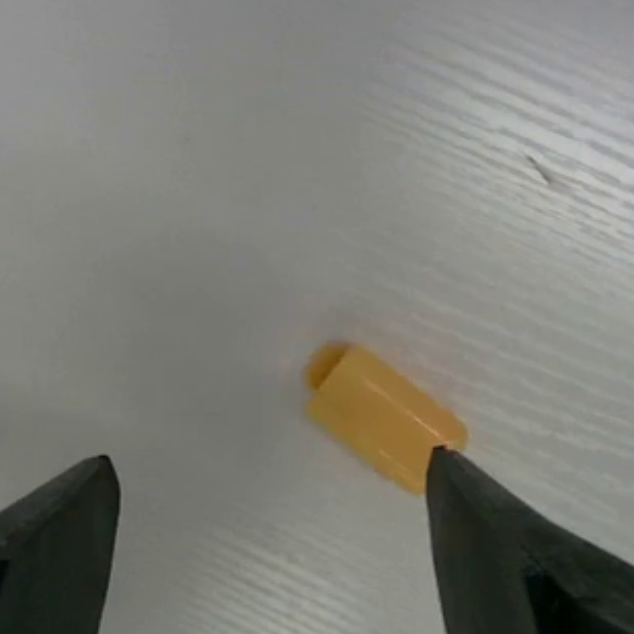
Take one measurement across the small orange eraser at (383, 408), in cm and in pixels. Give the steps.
Physical size ≈ 2.4 cm
Endpoints: (351, 451), (406, 379)
Size in the image = √((406 − 351)² + (451 − 379)²) = 91 px
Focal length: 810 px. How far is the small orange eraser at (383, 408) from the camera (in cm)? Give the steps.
Distance from the camera = focal length × physical size / size in the image = 810 × 2.4 / 91 = 21.4 cm
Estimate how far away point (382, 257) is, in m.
0.217
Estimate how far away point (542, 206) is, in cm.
21.1
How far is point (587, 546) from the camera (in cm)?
9.8
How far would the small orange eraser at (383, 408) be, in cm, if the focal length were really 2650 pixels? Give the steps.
Distance from the camera = focal length × physical size / size in the image = 2650 × 2.4 / 91 = 69.9 cm
